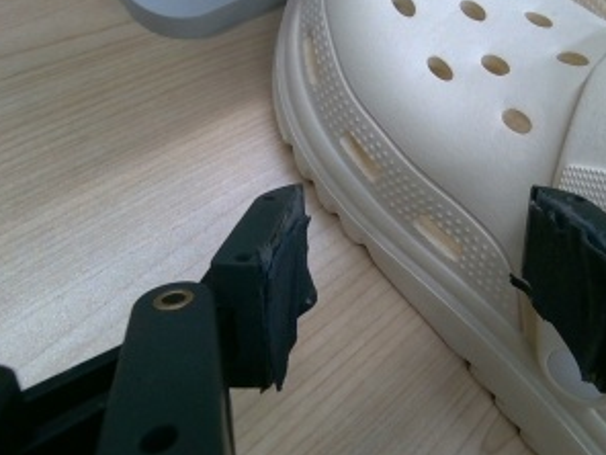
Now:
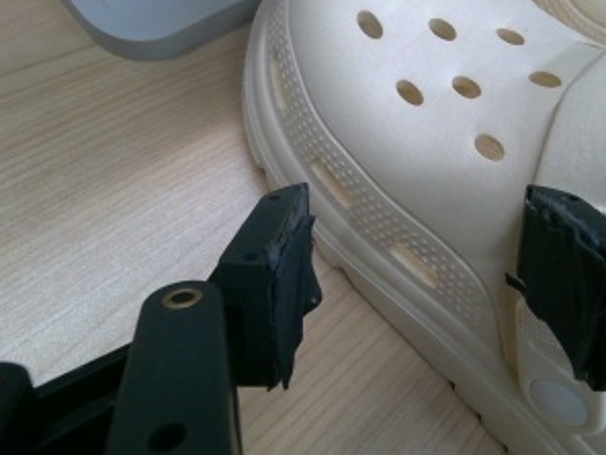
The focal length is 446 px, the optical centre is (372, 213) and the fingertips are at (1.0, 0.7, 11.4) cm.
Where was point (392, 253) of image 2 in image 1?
[415, 226]
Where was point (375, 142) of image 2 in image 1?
[406, 114]
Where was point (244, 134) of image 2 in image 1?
[273, 112]
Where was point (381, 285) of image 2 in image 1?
[403, 260]
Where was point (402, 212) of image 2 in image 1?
[428, 183]
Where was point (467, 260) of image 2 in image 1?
[491, 231]
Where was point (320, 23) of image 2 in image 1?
[355, 1]
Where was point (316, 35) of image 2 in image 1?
[354, 10]
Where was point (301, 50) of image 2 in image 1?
[336, 26]
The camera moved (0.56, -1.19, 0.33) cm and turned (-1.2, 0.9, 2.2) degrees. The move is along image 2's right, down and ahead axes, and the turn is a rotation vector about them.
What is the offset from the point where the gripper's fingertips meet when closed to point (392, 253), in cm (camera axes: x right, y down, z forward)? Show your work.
In image 1: (415, 226)
Lens distortion: small
With the camera's turn undone = (415, 226) rotated by (1.2, -0.9, -2.2) degrees = (408, 215)
Shift in y = 215 - 253 = -38 px
Pixels from centre = 215 - 213 = 2 px
Depth = (focal length × move down - pixels from centre × move ahead) / shift = (446 × (-1.19) - 2 × 0.33) / (-38) = (-530.74 - 0.66) / (-38) = -531.4 / (-38) = 14.0 cm
Right of the camera = (x - centre x) × depth / focal length = (392 - 372) × 14.0 / 446 = 0.6 cm
Down from the camera = (y - centre y) × depth / focal length = (253 - 213) × 14.0 / 446 = 1.3 cm
From the fingertips = (right, down, depth) - fingertips = (0.6, 1.3, 14.0) - (1.0, 0.7, 11.4) = (-0.4, 0.6, 2.6) cm
Between the fingers? no
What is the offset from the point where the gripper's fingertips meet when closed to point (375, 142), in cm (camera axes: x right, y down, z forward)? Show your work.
In image 1: (406, 114)
Lens distortion: small
With the camera's turn undone = (406, 114) rotated by (1.2, -0.9, -2.2) degrees = (395, 103)
Shift in y = 103 - 142 = -39 px
Pixels from centre = 103 - 213 = -110 px
Depth = (focal length × move down - pixels from centre × move ahead) / shift = (446 × (-1.19) - (-110) × 0.33) / (-39) = (-530.74 - (-36.3)) / (-39) = -494.44 / (-39) = 12.7 cm
Right of the camera = (x - centre x) × depth / focal length = (375 - 372) × 12.7 / 446 = 0.1 cm
Down from the camera = (y - centre y) × depth / focal length = (142 - 213) × 12.7 / 446 = -2.0 cm
From the fingertips = (right, down, depth) - fingertips = (0.1, -2.0, 12.7) - (1.0, 0.7, 11.4) = (-0.9, -2.7, 1.3) cm
Between the fingers? no
